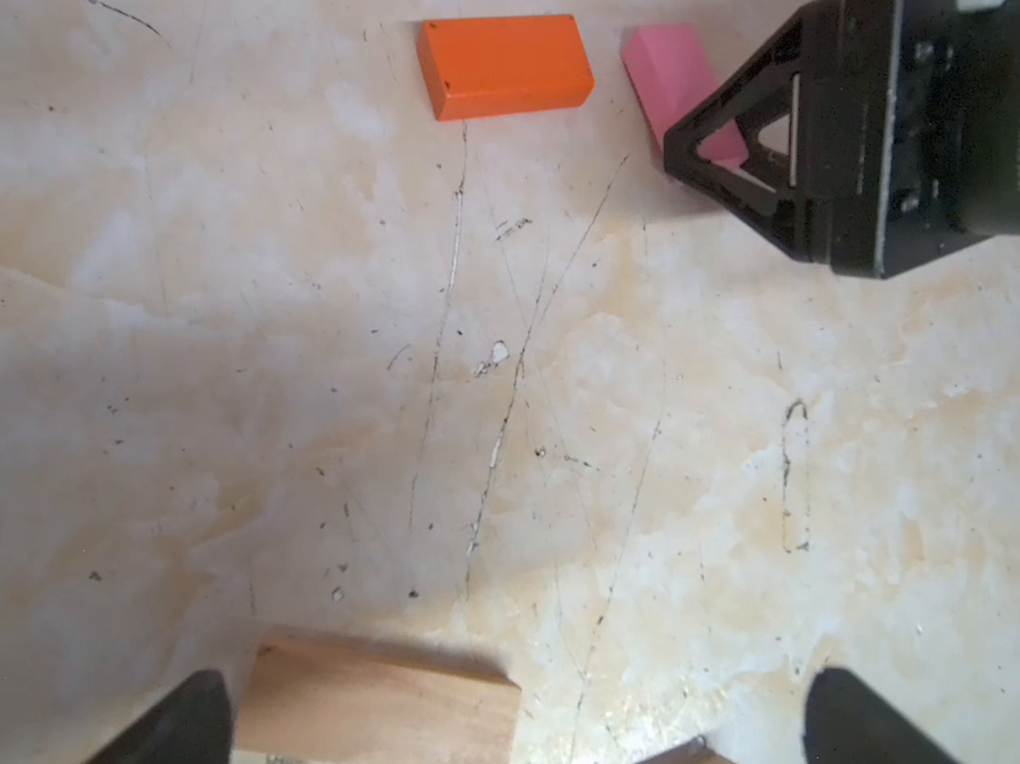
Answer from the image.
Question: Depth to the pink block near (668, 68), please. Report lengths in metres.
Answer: It's 0.236 m away.

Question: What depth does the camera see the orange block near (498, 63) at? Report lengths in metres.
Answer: 0.212 m or so.

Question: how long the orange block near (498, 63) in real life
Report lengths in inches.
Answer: That's around 2.5 in.

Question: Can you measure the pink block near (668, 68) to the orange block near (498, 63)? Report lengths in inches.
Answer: Best guess: 2.8 in.

